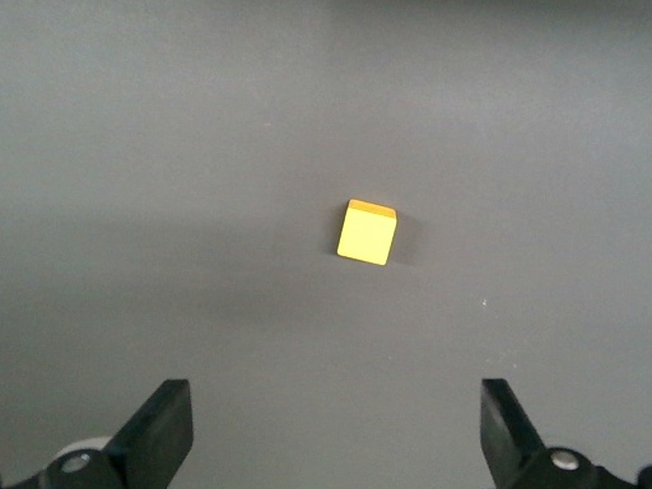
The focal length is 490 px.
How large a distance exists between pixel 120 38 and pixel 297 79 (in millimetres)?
187

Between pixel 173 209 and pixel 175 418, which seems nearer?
pixel 175 418

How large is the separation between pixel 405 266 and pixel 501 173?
145 millimetres

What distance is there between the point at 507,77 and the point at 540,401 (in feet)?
1.246

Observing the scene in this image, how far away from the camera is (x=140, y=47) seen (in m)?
0.512

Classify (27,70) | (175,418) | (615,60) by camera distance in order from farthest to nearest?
(27,70) → (615,60) → (175,418)

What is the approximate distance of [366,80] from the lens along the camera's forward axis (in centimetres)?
50.0

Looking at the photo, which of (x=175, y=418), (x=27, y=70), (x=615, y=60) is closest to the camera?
(x=175, y=418)

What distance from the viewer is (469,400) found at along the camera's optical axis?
1.930 feet

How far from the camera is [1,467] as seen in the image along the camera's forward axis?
66.5 cm

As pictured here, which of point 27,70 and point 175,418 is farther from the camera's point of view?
point 27,70

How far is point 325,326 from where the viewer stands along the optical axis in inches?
22.75

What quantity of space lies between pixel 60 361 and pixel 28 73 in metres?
0.333

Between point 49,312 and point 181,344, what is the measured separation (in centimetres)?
16.0

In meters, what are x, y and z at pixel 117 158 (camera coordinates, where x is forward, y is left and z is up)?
(0.545, 0.225, 0.094)

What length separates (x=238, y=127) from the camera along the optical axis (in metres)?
0.525

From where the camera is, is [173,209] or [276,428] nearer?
[173,209]

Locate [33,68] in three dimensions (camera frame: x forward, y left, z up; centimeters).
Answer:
(52.7, 30.6, 18.6)

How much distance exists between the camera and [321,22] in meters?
0.489

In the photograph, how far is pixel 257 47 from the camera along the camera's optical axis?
1.643ft

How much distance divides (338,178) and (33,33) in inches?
13.73

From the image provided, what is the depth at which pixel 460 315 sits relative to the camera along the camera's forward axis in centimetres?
56.0

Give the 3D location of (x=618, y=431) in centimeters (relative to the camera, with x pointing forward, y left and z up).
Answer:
(58.3, -35.6, -22.8)
